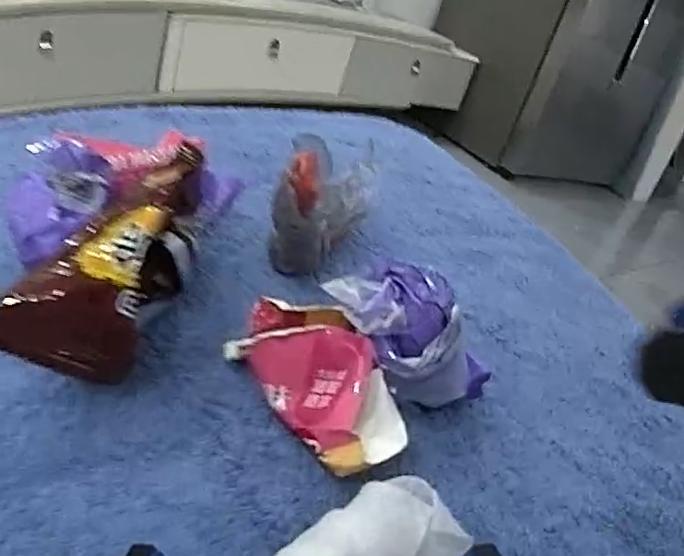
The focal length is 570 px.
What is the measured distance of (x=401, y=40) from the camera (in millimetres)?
1762

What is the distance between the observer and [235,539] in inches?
5.72

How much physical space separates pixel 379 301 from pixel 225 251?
0.107 metres

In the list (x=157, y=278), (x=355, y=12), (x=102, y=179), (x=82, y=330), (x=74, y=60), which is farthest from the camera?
(x=355, y=12)

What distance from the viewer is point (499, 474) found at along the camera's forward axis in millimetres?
195

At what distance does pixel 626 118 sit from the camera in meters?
2.195

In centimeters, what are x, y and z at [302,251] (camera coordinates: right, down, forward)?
(-1.6, -1.1, 23.8)

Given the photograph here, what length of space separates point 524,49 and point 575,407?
1900mm

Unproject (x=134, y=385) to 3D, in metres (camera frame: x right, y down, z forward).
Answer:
(-0.071, 0.035, 0.181)

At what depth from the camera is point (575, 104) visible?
6.382ft

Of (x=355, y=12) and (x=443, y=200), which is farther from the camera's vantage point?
(x=355, y=12)

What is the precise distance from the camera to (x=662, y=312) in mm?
1595

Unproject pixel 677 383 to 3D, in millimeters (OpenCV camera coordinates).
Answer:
(84, 22, 122)

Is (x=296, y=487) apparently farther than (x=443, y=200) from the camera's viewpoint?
No

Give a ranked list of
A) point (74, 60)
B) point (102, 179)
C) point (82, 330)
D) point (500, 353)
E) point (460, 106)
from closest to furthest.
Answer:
point (82, 330) → point (102, 179) → point (500, 353) → point (74, 60) → point (460, 106)

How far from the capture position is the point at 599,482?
0.207 m

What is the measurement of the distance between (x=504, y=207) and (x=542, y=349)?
0.548 ft

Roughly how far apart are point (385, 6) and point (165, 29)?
973 mm

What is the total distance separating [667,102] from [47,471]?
111.28 inches

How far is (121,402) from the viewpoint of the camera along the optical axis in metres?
0.174

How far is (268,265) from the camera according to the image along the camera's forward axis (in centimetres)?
25.9

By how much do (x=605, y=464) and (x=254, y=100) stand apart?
5.055ft
